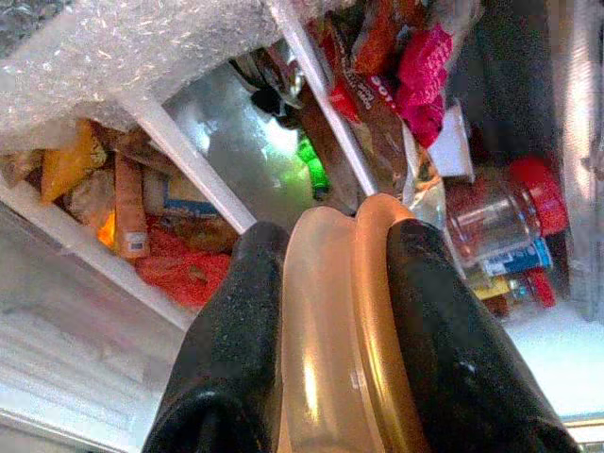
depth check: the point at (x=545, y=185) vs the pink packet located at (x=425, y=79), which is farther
The point at (x=545, y=185) lies farther out.
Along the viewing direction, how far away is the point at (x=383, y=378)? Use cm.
Depth: 6.5 centimetres.
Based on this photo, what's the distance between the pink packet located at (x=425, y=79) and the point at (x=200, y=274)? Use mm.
Around 397 millimetres.
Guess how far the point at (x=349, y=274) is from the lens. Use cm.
8.2 centimetres.
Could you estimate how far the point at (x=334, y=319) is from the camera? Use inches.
Looks like 2.9 inches.
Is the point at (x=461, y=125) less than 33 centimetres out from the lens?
no
